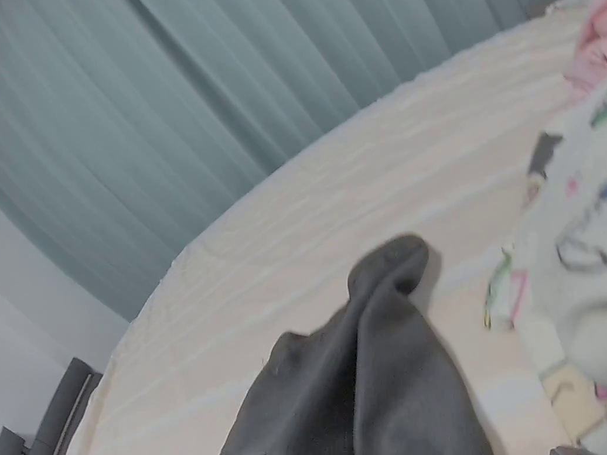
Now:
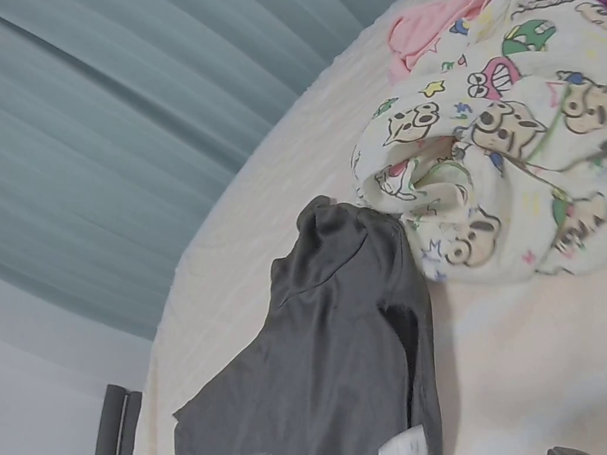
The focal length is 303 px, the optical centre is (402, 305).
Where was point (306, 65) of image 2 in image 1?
[378, 82]
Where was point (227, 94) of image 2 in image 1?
[285, 87]
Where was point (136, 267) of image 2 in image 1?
[135, 244]
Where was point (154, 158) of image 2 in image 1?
[188, 133]
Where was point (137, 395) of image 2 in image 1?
[98, 379]
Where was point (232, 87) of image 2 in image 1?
[293, 81]
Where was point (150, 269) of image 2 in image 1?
[149, 251]
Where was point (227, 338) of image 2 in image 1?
[177, 420]
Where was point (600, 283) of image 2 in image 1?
out of view
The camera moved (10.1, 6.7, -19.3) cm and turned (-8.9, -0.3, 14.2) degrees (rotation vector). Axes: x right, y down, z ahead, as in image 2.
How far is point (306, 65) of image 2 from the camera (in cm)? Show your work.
Same point in image 1: (378, 82)
Lens distortion: too large to triangulate
Depth by eye: about 105.9 cm
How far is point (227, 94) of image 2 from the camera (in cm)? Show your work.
Same point in image 1: (285, 87)
Lens distortion: too large to triangulate
Depth by eye: about 104.7 cm
